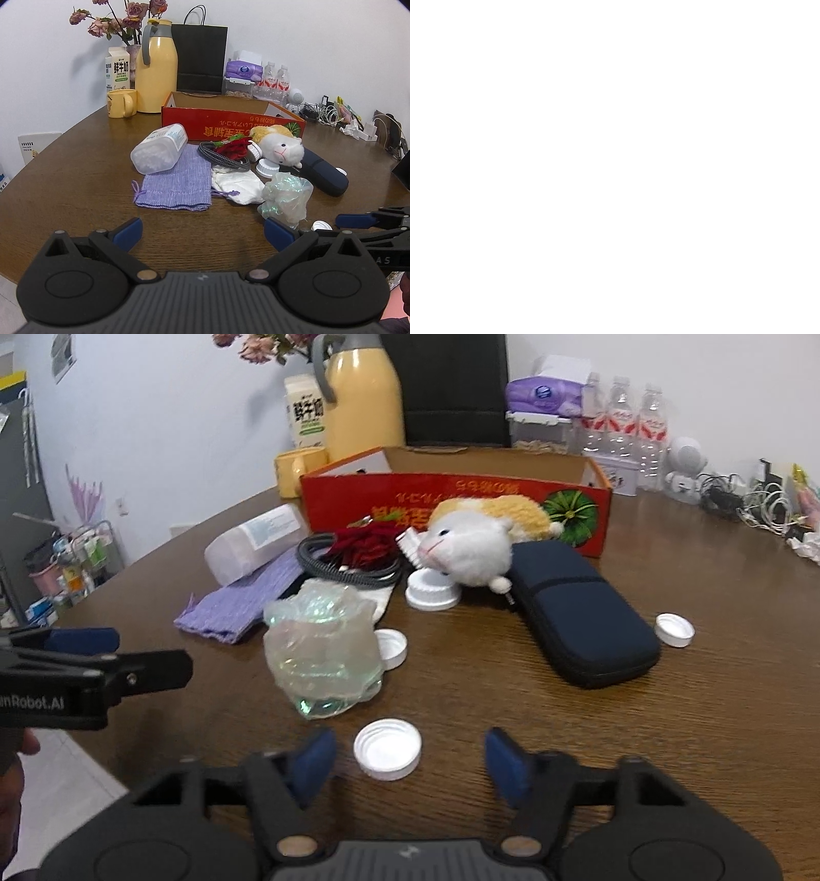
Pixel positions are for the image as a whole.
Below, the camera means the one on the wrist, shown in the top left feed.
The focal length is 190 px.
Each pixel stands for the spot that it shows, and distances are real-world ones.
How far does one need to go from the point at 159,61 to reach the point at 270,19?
557mm

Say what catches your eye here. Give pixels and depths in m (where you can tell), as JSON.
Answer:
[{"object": "purple knit pouch", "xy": [177, 183], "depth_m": 0.248}, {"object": "plush sheep", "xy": [279, 147], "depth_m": 0.279}, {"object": "dark zip case", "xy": [323, 175], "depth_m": 0.275}, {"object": "red cardboard box", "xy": [231, 120], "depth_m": 0.376}, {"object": "clear plastic jar", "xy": [159, 151]}, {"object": "coiled cable", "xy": [221, 156]}]

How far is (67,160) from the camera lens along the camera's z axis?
29.2cm

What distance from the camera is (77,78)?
681 millimetres

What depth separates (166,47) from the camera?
482 millimetres

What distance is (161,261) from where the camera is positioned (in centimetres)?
16.0

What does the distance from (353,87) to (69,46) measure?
1510mm

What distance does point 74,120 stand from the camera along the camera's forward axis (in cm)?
78.7

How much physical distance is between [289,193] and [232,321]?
0.530 ft

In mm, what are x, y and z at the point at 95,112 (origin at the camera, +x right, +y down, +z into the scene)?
(-377, -207, 571)

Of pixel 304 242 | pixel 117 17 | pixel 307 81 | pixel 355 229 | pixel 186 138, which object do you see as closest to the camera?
pixel 304 242

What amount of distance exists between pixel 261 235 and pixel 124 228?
14.7cm

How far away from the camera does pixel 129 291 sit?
0.050m

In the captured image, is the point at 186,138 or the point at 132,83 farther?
the point at 132,83

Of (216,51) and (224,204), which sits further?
(216,51)

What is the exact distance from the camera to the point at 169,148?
0.256m

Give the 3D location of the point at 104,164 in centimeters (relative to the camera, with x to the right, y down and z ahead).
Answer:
(-16.7, -1.3, 29.3)

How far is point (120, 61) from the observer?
21.20 inches
